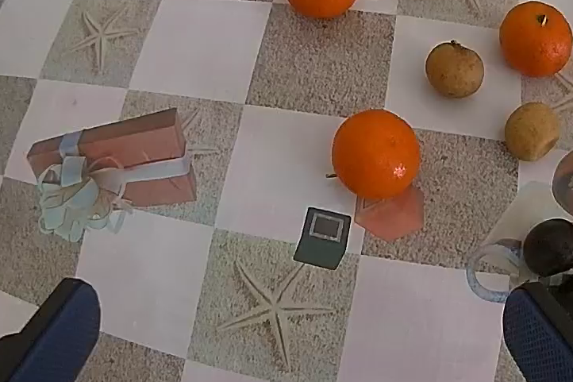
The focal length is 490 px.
Does moving the dark fruit at (555,245) to the image centre require increasing its x-coordinate? No.
Which of the brown fruit at (454,69) or the dark fruit at (555,245) would a right-to-left scan of the image pass over first? The dark fruit.
